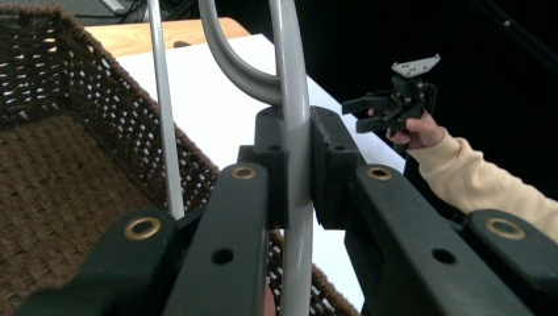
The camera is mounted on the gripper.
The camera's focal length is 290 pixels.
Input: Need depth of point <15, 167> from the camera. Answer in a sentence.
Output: The range from the camera to point <15, 167> is 26.6 centimetres.
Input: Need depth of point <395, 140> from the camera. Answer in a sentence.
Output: The range from the camera to point <395, 140> is 54.3 centimetres.
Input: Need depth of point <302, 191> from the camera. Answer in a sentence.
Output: The range from the camera to point <302, 191> is 10.1 centimetres.
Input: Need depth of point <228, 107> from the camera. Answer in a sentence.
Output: The range from the camera to point <228, 107> is 49.1 centimetres.
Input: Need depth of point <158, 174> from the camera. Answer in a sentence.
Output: The range from the camera to point <158, 174> is 28.5 centimetres.
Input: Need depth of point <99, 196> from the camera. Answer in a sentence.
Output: The range from the camera to point <99, 196> is 28.9 centimetres.
